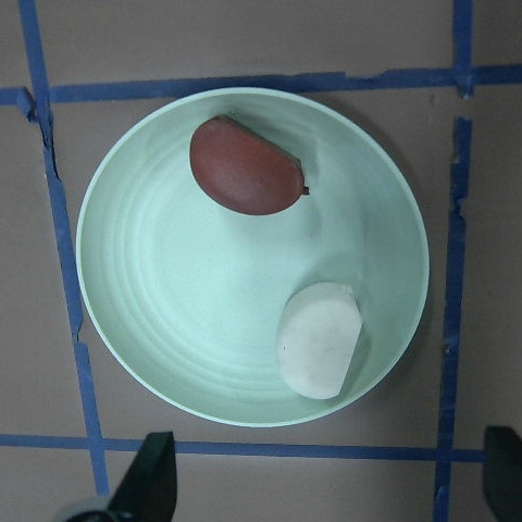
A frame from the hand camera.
fingertip distance (the pale green plate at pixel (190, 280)): 176 mm
